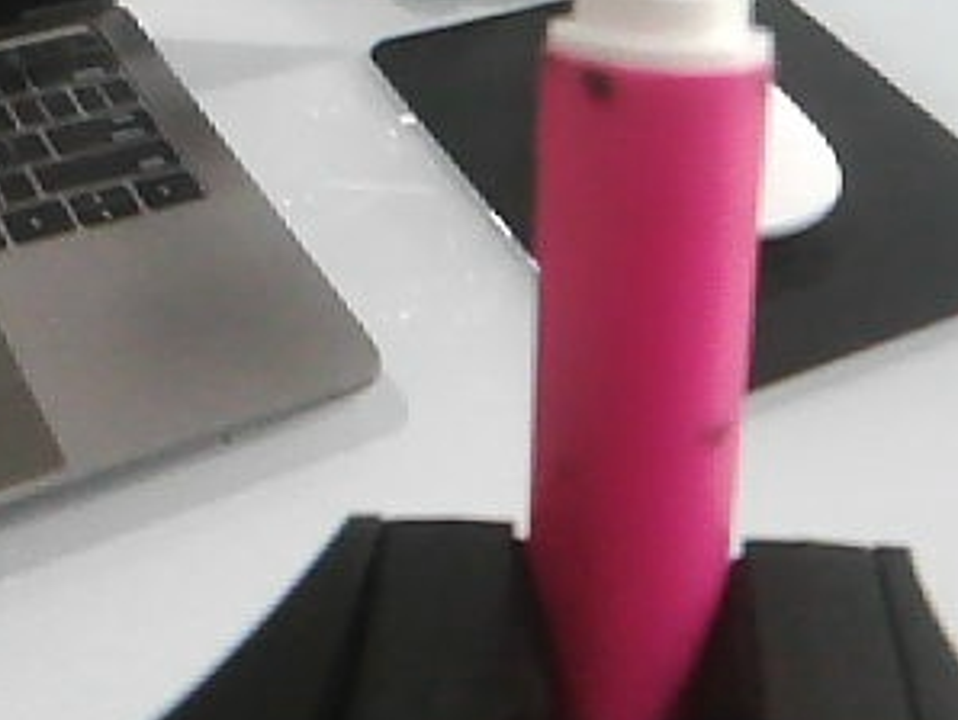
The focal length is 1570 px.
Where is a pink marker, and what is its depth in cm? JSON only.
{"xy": [660, 62], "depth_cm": 9.1}
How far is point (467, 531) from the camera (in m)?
0.113
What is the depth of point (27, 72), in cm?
51.1
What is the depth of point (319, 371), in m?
0.419
